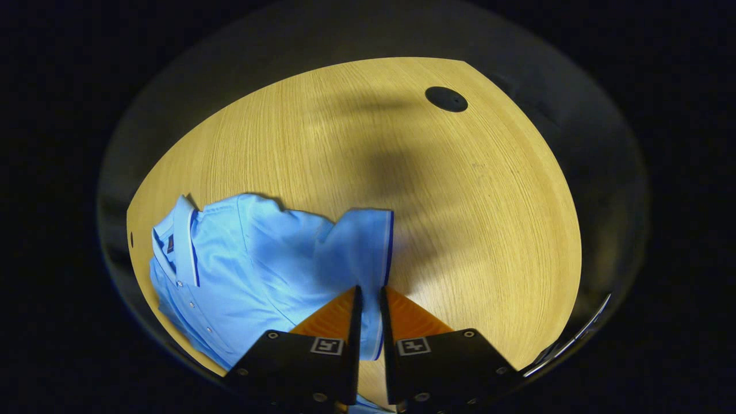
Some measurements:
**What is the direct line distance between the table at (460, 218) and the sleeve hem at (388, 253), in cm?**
6.5 centimeters

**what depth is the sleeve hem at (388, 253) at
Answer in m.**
0.131 meters

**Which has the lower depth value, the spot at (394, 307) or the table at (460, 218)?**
the spot at (394, 307)

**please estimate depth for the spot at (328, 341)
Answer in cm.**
6.1 centimeters

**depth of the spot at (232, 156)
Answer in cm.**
15.5 centimeters

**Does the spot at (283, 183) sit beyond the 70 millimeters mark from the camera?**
yes

